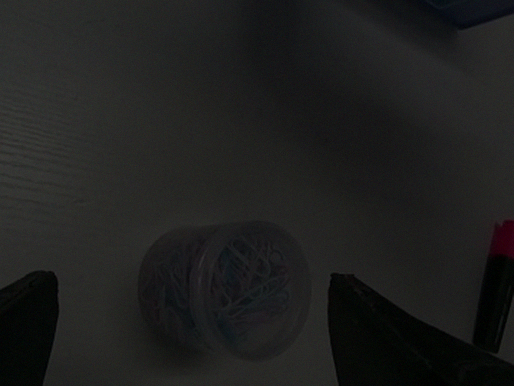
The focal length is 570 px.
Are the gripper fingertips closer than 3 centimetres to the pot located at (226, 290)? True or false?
False
